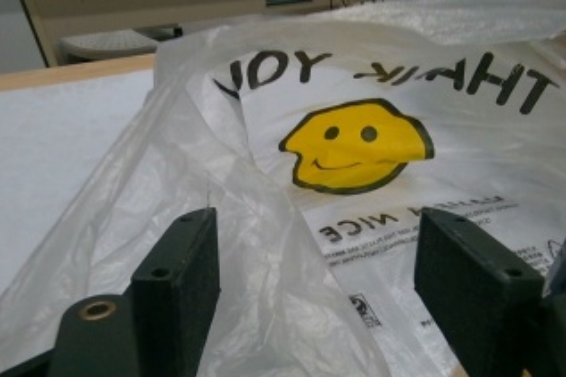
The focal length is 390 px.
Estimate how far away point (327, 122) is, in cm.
26.0
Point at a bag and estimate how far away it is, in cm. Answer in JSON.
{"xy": [293, 295], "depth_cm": 20.3}
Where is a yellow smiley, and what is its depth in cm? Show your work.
Location: (352, 149)
Endpoints: (298, 163), (423, 128)
Size in pixels = √((423 − 298)² + (163 − 128)²) = 130 px
Real size ≈ 9.4 cm
Depth = focal length × real size / size in pixels = 390 × 9.4 / 130 = 28.2 cm
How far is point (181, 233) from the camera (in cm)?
9.0
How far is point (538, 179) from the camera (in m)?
0.272
